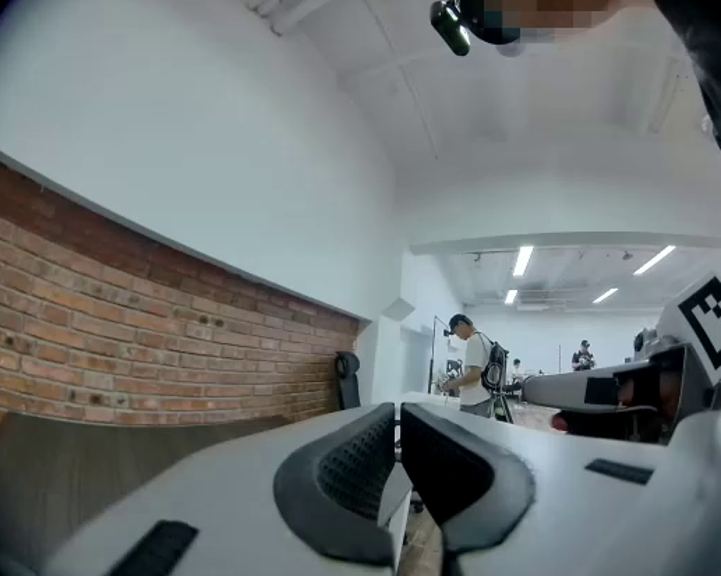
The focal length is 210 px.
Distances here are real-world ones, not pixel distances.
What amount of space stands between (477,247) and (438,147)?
1245 mm

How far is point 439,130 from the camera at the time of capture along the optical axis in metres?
1.768

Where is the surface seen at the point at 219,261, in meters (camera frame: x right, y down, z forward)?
(-0.558, -0.105, 0.773)

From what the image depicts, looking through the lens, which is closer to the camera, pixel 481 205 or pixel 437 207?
pixel 481 205

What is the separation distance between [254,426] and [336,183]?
1.479 metres

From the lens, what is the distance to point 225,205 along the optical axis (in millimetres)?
766

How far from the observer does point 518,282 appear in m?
4.095

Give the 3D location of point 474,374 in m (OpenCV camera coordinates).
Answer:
(0.859, 0.668, 1.376)

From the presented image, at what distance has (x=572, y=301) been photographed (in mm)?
3759

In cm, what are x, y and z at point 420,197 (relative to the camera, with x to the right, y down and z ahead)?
(58.0, -91.9, 195.6)

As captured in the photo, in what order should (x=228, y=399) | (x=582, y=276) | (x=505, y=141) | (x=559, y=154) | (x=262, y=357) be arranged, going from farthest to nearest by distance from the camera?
(x=582, y=276), (x=505, y=141), (x=559, y=154), (x=262, y=357), (x=228, y=399)

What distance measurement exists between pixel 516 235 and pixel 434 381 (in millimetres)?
1959

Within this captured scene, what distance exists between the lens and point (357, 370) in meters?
1.495

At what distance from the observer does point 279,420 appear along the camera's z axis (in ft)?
3.191

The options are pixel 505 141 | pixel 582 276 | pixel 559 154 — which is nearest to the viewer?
pixel 559 154

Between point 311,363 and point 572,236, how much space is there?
216.6 cm

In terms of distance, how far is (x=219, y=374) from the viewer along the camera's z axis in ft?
2.724

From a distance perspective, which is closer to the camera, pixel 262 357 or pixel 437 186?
pixel 262 357

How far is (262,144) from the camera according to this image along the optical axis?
2.898ft

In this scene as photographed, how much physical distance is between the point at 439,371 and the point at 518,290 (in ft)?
11.754

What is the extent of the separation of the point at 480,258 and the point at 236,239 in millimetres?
3907

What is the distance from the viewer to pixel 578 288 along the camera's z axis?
11.991ft

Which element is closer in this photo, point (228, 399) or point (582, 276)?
point (228, 399)
